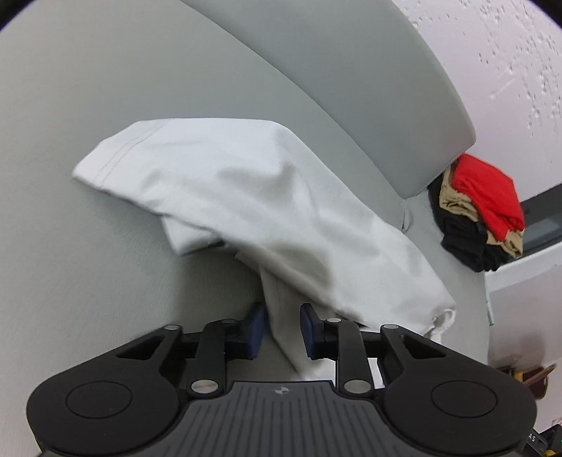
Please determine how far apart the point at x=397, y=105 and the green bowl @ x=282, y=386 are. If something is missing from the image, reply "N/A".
N/A
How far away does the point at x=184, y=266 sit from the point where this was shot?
It's about 123 mm away.
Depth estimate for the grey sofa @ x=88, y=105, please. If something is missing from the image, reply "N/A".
Somewhere near 102 mm.
